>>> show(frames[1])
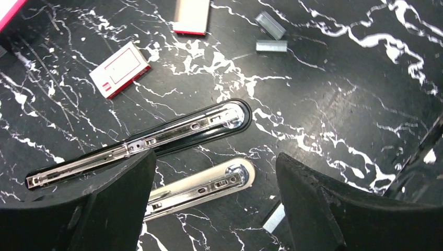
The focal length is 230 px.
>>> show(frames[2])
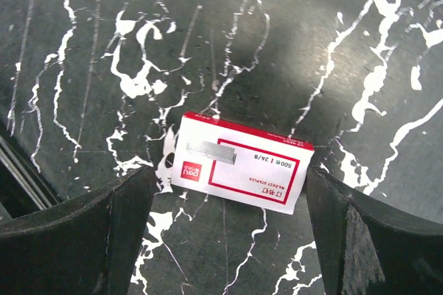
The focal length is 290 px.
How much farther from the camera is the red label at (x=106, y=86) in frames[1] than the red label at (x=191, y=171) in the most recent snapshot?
129 millimetres
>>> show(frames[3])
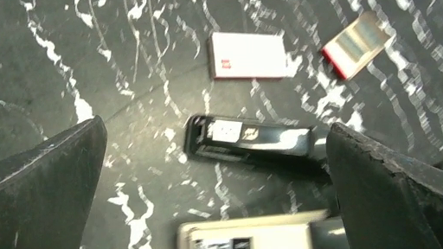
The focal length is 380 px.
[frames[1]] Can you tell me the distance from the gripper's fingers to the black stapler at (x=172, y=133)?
113 millimetres
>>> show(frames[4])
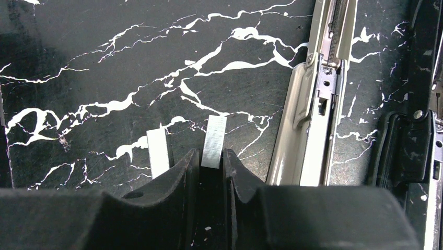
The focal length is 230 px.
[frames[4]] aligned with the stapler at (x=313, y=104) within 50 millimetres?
no
